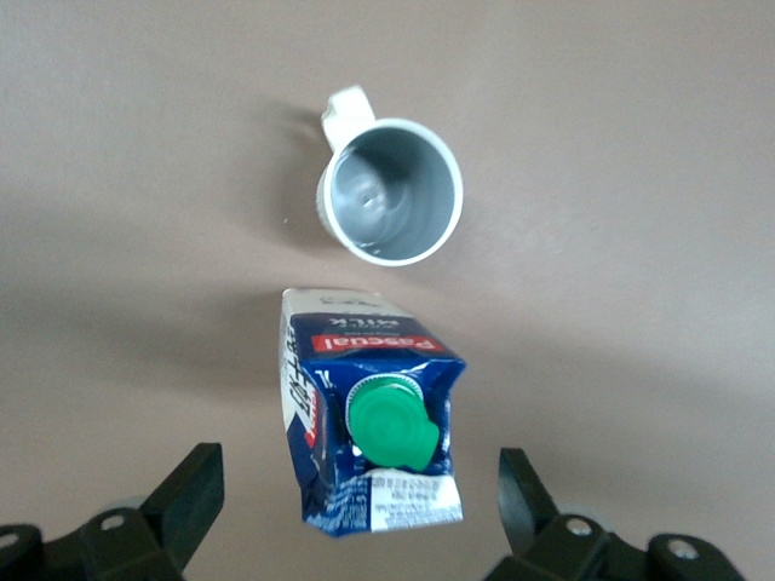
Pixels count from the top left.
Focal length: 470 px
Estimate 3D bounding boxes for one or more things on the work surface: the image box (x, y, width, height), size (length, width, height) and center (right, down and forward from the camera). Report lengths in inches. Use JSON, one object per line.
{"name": "blue milk carton", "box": [280, 289, 185, 248], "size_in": [2.9, 2.8, 8.1], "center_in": [-1.0, 1.6, 10.7]}
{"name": "white mug", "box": [317, 86, 146, 180], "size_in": [3.9, 3.1, 3.8], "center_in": [-0.5, -2.7, 12.4]}

